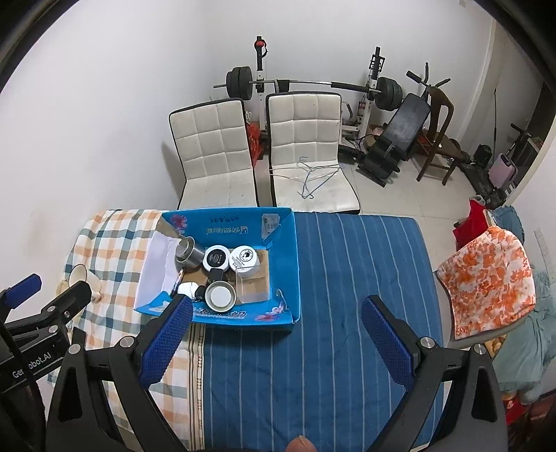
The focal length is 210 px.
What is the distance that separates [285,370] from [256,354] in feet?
0.23

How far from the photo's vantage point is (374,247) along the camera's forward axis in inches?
20.63

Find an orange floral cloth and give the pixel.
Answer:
(487, 282)

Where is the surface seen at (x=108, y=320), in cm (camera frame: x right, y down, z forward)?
(-46.1, 23.3, 42.0)

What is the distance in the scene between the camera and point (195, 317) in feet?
1.15

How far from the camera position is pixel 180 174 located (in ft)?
4.30

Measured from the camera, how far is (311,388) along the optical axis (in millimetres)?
355

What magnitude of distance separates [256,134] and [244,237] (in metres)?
1.48

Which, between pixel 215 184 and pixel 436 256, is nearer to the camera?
pixel 215 184

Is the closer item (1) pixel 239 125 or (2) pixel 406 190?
(1) pixel 239 125

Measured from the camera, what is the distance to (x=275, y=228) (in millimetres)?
491

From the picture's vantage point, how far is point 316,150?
1091mm

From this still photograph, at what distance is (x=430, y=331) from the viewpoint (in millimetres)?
391

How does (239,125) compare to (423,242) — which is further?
(239,125)

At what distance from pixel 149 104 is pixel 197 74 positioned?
2.368 ft

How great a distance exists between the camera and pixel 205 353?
396mm

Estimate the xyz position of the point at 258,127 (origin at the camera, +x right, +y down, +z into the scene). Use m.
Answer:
(-0.160, -0.985, 1.762)

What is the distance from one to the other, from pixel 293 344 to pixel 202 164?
3.303 ft
